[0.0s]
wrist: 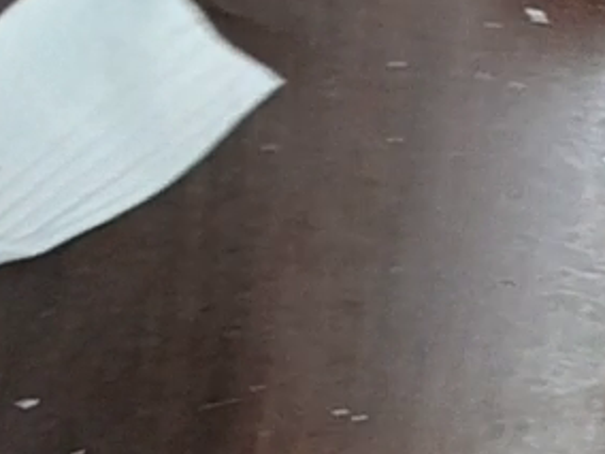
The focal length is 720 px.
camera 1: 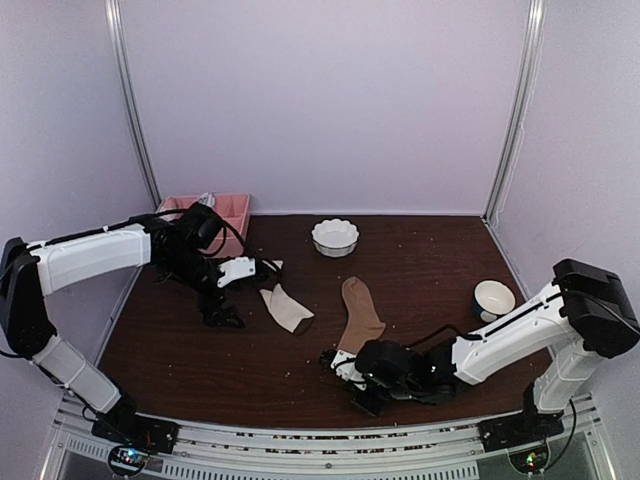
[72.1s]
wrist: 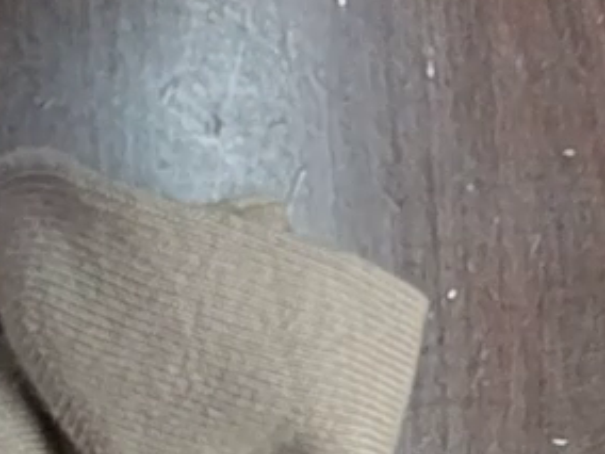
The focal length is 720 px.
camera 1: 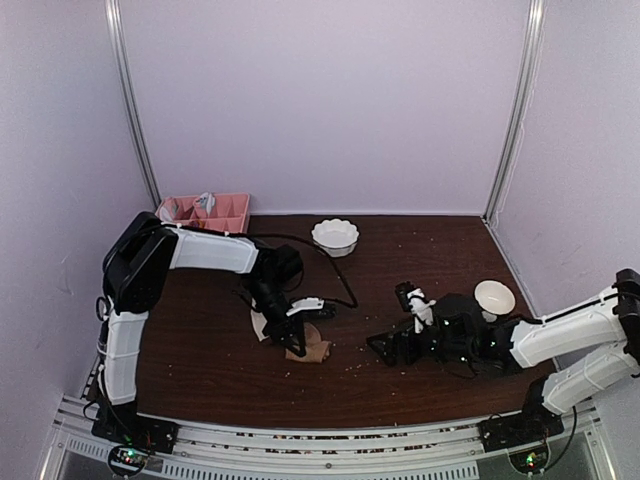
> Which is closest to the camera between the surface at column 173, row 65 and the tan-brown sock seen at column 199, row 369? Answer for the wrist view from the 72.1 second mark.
The tan-brown sock seen at column 199, row 369.
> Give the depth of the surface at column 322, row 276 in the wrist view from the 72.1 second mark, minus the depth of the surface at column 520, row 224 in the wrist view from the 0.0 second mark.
-12.5 centimeters.
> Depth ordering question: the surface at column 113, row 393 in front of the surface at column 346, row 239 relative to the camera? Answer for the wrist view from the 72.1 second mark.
Yep.
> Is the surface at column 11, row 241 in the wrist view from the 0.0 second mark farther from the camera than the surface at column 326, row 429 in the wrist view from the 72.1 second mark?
Yep.
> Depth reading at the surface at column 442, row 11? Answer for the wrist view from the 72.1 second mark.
Roughly 13.8 centimeters.
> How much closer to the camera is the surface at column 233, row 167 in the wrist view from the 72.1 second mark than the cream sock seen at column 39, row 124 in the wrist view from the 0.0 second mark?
8.9 centimeters.
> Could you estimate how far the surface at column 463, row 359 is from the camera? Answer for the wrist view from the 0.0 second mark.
Roughly 20.3 centimeters.
